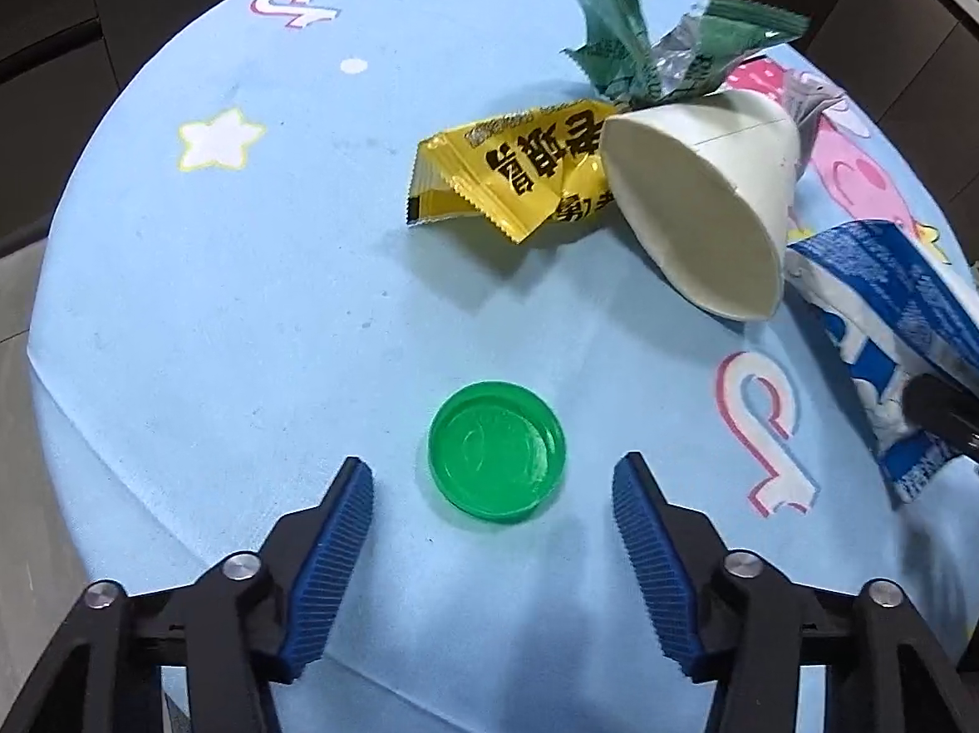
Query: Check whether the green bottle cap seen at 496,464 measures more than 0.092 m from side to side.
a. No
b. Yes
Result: a
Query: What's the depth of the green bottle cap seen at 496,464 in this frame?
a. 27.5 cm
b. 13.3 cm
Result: b
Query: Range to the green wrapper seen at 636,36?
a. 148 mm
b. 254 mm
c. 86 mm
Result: a
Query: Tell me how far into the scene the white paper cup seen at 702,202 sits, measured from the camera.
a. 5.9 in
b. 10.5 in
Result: a
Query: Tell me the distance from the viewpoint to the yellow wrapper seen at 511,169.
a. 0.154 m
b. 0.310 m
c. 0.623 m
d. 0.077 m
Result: a
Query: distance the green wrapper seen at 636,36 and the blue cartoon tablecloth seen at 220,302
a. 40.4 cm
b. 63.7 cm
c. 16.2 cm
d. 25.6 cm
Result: c
